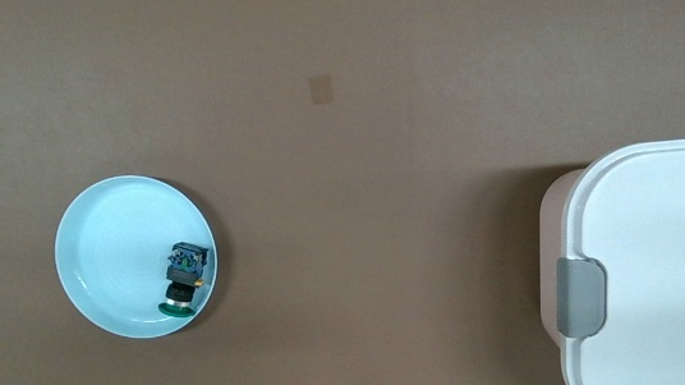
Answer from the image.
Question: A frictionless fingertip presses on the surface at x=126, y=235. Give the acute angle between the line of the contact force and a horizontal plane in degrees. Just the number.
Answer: 88

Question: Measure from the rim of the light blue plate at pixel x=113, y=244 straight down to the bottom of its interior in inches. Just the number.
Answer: 0.6

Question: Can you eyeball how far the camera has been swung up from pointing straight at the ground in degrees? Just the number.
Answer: 4

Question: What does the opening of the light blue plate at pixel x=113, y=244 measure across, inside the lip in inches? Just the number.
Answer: 6.9

